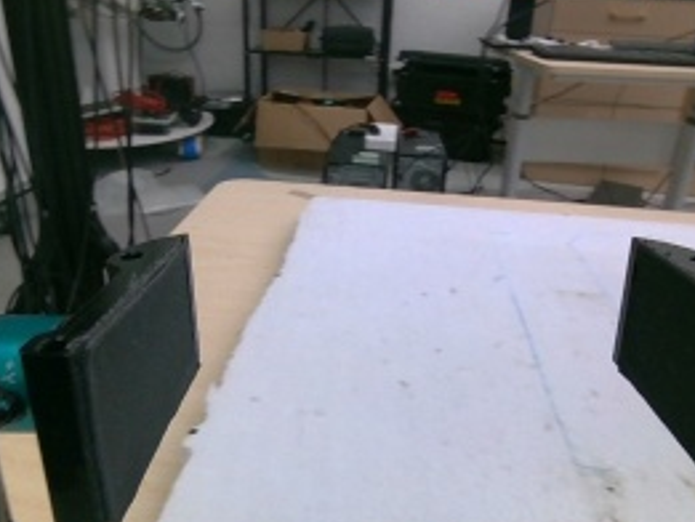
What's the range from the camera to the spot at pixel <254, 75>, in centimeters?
300.9
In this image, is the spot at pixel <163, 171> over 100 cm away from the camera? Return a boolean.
true
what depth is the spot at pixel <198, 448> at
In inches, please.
8.0
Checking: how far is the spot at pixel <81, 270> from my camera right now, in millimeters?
1053
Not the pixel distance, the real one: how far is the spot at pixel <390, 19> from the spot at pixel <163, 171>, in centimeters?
131.4
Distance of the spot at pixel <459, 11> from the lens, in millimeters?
2804
